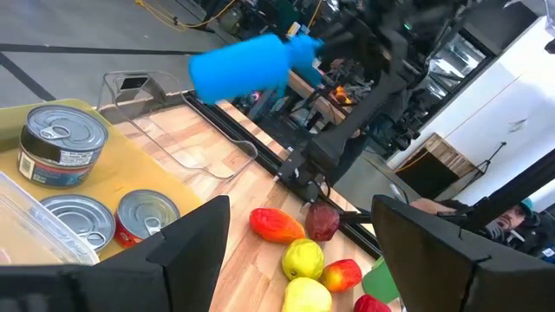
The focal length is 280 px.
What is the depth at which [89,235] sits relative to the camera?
0.316 metres

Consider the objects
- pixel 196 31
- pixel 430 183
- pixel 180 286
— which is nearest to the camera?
pixel 180 286

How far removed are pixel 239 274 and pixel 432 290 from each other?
412mm

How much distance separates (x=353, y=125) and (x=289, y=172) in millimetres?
211

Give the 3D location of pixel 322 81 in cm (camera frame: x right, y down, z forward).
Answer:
(32.5, -58.1, 212.4)

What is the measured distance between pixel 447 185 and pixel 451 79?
1718 millimetres

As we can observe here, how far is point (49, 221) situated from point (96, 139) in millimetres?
208

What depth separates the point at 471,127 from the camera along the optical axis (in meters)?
4.283

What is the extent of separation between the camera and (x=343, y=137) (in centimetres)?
65.6

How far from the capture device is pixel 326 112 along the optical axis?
6.287ft

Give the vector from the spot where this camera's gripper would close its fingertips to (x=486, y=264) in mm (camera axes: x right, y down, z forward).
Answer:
(33, 3, -52)

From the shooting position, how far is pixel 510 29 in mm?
3780

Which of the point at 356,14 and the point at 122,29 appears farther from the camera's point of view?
the point at 122,29

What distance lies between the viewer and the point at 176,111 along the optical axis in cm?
68.9

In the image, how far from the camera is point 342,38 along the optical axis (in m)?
0.413

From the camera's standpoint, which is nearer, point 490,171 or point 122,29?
point 122,29

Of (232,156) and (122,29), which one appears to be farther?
(122,29)

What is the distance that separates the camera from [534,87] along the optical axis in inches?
152.44

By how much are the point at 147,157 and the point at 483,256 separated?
1.422 ft

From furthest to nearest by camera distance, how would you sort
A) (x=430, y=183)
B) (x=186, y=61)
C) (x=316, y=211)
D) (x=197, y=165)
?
(x=430, y=183), (x=186, y=61), (x=316, y=211), (x=197, y=165)

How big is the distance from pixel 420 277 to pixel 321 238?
1.857ft

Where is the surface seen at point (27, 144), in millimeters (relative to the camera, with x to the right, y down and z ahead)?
(-297, -17, 327)

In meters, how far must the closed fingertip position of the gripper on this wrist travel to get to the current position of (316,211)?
0.550

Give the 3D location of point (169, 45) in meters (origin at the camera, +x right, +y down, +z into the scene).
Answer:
(-1.277, -1.318, 3.247)

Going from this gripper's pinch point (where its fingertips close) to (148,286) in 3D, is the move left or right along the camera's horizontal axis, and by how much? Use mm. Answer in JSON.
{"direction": "left", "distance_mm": 34}

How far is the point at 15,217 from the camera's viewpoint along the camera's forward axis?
0.620ft

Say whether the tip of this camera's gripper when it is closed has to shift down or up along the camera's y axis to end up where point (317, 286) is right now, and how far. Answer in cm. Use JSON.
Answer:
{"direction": "down", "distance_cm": 18.2}
